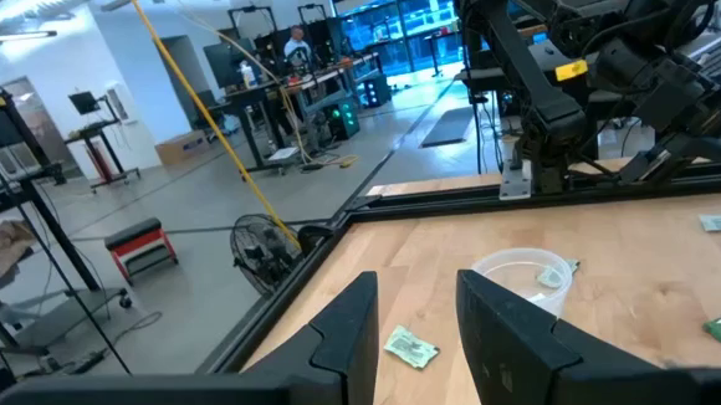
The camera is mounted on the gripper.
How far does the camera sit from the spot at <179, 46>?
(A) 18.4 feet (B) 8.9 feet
(A) 18.4 feet
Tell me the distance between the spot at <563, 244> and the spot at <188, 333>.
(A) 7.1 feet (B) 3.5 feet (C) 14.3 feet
(A) 7.1 feet
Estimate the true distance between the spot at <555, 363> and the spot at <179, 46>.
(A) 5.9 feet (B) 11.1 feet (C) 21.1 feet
(C) 21.1 feet
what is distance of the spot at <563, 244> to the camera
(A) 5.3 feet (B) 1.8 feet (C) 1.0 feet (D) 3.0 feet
(B) 1.8 feet
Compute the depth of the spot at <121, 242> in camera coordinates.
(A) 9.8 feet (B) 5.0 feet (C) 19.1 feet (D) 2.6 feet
(A) 9.8 feet
